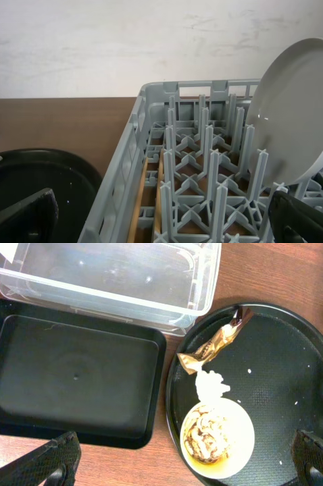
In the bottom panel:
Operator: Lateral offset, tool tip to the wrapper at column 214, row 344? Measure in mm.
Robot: 48 millimeters right
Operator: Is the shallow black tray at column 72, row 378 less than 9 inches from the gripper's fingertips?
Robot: no
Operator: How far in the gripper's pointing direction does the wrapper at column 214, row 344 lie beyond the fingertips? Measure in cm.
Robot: 29.5 centimeters
